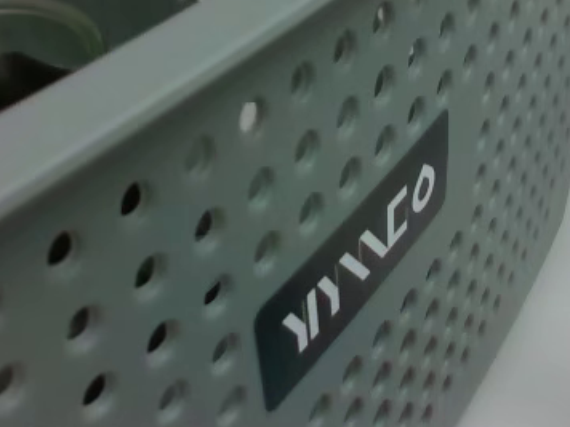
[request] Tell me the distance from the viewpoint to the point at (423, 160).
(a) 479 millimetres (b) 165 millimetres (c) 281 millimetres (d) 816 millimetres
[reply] (b) 165 millimetres
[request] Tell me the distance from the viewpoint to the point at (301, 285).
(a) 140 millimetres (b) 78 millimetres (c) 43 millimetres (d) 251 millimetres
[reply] (a) 140 millimetres
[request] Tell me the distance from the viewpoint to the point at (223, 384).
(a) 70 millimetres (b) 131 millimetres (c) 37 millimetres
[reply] (b) 131 millimetres
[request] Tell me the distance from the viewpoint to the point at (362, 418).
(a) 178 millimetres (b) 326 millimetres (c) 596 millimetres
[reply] (a) 178 millimetres
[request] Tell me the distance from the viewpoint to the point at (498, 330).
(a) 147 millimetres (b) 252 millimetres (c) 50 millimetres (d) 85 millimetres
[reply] (b) 252 millimetres
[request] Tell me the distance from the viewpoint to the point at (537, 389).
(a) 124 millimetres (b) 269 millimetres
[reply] (b) 269 millimetres
